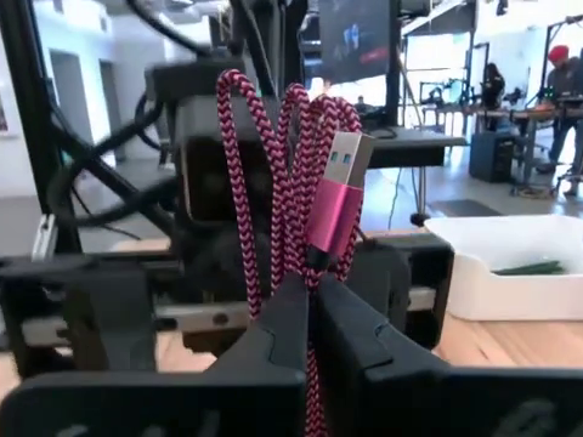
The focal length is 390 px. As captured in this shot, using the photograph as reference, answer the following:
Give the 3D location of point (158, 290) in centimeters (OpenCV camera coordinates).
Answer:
(-5.5, 3.0, 15.9)

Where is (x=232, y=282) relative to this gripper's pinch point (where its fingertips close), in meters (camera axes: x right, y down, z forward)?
(-0.030, 0.008, 0.056)

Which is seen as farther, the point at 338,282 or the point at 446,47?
the point at 446,47

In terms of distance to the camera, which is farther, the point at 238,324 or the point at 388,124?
the point at 388,124

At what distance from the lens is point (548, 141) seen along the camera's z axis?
4.166 meters

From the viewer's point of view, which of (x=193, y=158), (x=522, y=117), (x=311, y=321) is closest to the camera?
(x=311, y=321)

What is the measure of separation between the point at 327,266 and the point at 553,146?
4.816 meters

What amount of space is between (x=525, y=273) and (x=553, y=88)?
4.314 meters

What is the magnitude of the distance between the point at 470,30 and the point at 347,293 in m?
5.383

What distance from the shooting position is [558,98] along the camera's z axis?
386.6 cm

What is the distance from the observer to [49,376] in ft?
0.112

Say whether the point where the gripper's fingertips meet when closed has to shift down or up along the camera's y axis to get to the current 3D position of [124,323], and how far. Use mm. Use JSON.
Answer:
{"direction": "down", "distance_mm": 19}

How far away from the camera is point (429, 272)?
0.572 feet

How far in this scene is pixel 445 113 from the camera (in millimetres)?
4774

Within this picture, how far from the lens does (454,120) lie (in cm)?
479.3

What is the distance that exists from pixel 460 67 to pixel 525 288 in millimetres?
4953

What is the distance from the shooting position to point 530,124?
160.71 inches

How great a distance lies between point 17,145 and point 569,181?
5.712m

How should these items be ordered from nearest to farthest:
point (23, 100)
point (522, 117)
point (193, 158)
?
1. point (193, 158)
2. point (23, 100)
3. point (522, 117)

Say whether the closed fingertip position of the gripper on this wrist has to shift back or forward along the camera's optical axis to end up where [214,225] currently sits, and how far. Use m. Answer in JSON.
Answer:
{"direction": "forward", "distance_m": 0.058}

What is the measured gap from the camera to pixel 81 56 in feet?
15.259

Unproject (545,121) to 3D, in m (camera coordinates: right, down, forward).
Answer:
(2.570, -0.975, 4.090)

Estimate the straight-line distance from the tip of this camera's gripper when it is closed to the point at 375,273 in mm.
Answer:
57

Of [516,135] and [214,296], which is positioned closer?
[214,296]

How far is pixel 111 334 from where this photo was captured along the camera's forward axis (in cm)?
13.6

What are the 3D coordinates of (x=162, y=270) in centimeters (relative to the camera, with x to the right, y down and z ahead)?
(-5.4, 2.1, 16.1)
